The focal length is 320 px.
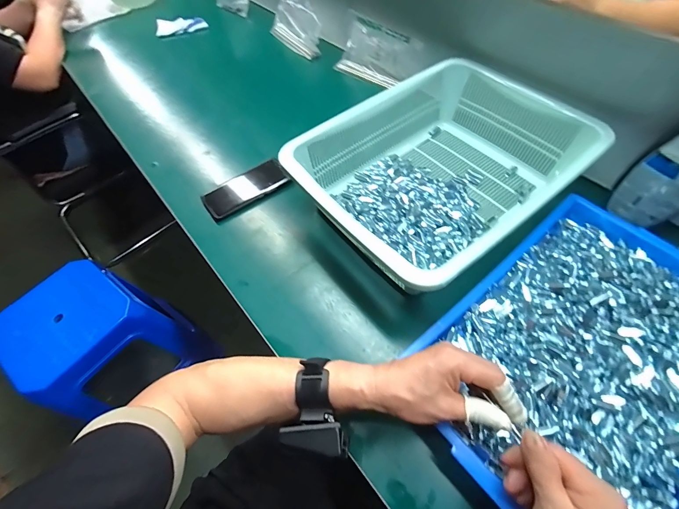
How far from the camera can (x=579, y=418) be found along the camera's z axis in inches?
14.51

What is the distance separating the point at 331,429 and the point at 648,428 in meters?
0.350

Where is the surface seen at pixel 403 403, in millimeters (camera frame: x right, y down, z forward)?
(62, 144, 309)

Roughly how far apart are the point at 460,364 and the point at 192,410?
0.270 meters

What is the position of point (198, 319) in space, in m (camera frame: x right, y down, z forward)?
(-0.674, 0.313, 1.533)

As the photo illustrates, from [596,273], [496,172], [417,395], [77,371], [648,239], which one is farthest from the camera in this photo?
[77,371]

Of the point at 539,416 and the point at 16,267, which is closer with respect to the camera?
the point at 539,416

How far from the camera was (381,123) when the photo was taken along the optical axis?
0.583 m

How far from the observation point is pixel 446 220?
48.8 cm

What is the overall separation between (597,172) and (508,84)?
220 mm

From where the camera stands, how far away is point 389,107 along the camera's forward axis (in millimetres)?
571

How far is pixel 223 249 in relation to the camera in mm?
534

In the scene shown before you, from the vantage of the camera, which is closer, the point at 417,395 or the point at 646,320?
the point at 417,395

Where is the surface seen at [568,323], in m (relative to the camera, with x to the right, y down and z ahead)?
(0.285, 0.086, 0.397)

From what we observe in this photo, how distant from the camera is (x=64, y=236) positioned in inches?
62.45

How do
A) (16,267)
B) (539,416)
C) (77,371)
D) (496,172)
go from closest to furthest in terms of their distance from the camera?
(539,416) < (496,172) < (77,371) < (16,267)

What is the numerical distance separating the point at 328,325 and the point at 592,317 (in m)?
0.336

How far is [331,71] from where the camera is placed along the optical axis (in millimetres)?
892

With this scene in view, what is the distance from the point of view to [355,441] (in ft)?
1.233

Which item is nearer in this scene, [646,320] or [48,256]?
[646,320]

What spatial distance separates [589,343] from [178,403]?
47.6 cm

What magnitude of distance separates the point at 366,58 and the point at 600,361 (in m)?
0.775

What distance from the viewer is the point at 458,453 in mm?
328
